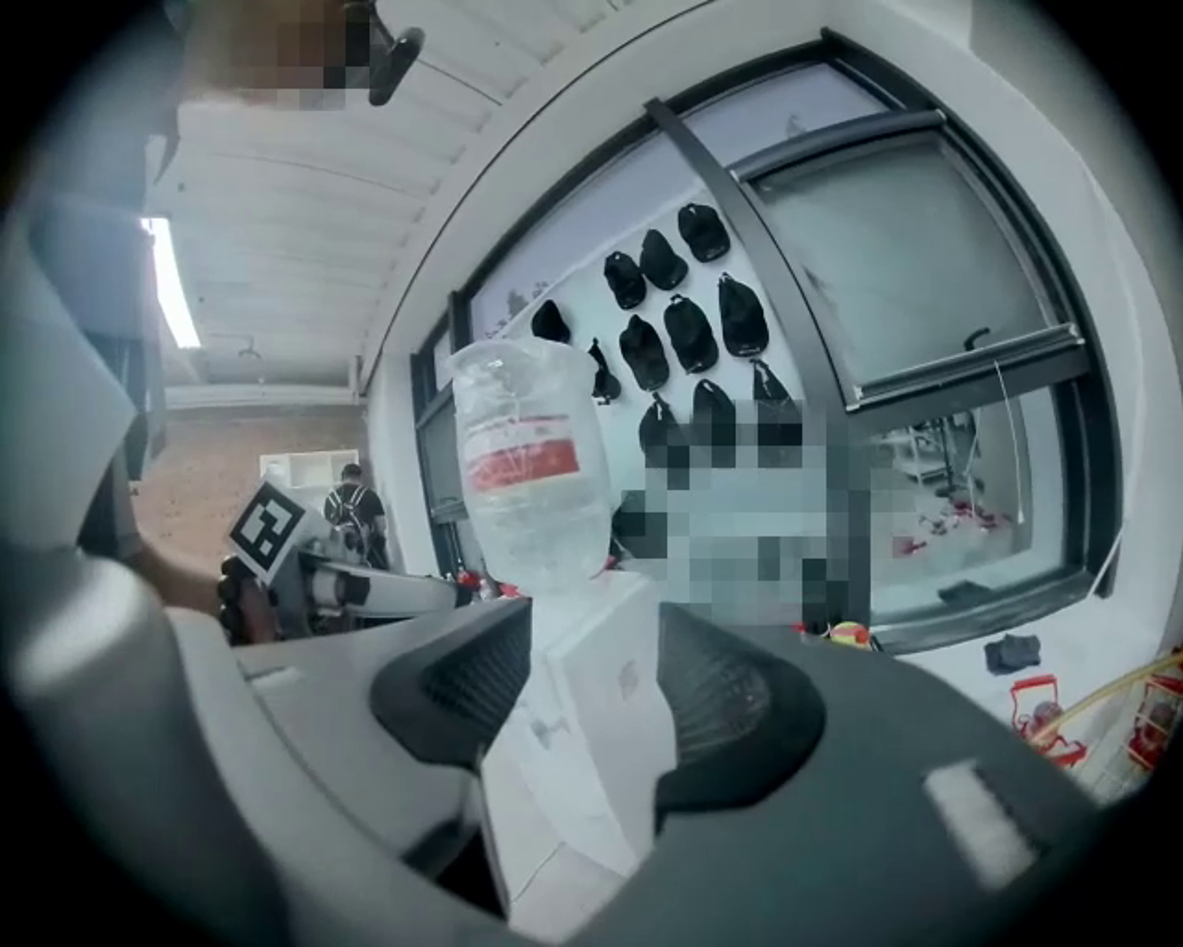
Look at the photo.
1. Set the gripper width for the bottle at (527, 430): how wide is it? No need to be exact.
Somewhere near 25 cm.
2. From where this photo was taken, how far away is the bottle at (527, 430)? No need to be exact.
43 cm or so.
